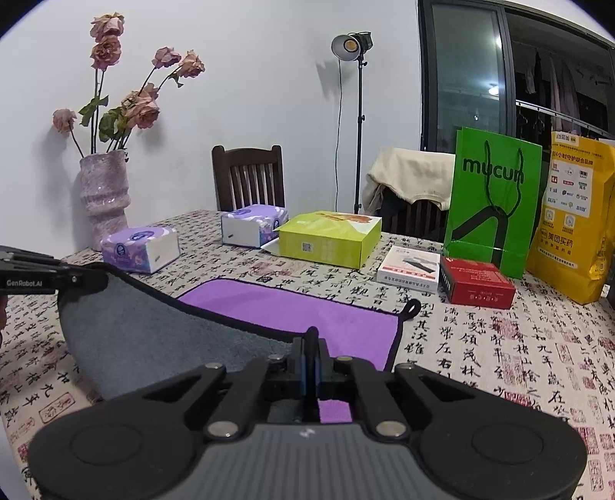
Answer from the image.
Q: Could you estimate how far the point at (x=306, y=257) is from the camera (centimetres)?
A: 51 cm
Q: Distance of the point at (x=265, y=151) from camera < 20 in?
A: no
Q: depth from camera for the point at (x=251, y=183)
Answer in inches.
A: 45 in
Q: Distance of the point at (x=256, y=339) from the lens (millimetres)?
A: 173 mm
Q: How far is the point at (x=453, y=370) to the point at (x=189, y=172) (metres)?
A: 0.96 m
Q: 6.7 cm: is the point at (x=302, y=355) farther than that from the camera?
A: yes
